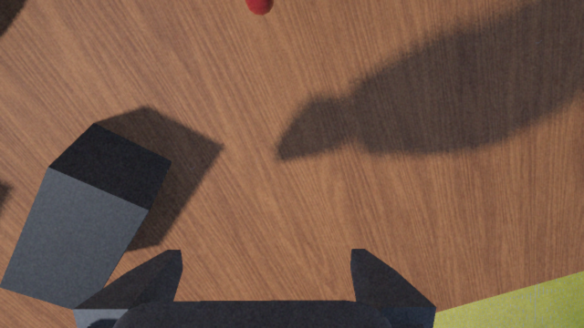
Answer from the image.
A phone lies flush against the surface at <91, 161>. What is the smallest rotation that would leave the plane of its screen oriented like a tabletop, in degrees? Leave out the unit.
90
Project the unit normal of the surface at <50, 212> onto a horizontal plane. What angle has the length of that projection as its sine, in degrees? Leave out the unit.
0
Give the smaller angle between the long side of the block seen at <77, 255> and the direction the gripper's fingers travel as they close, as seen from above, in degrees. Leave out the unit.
56
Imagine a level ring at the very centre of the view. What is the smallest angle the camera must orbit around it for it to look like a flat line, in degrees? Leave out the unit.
59
